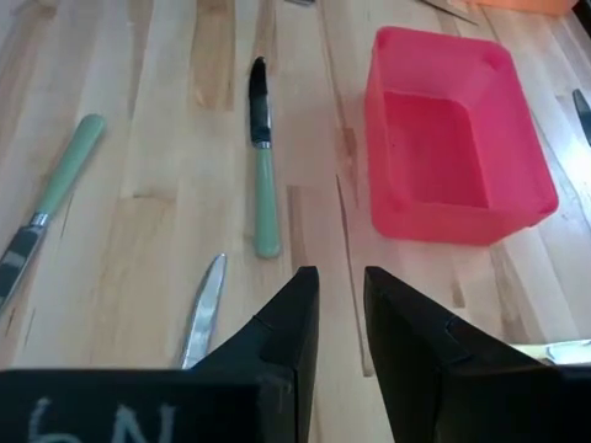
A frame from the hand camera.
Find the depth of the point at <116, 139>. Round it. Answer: Approximately 13 in
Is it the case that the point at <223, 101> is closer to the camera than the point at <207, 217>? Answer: No
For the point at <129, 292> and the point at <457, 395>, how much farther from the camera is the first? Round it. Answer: Approximately 9 in
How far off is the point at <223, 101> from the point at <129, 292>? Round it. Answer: Approximately 8 in
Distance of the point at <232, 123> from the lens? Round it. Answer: Approximately 14 in
